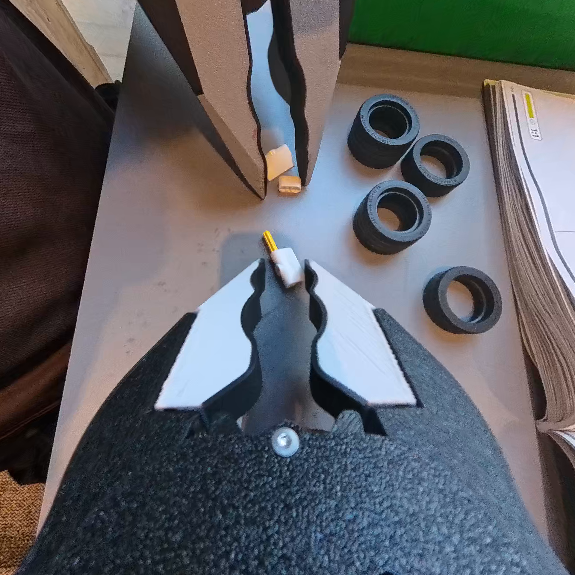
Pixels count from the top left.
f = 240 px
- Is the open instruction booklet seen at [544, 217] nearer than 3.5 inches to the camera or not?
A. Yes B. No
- B
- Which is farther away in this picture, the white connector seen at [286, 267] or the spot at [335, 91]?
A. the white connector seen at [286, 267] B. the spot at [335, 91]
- B
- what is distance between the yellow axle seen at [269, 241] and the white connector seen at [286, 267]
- 0.8 inches
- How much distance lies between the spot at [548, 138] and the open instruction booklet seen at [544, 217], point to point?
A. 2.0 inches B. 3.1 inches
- B
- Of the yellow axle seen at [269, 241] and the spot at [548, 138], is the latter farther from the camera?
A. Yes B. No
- A
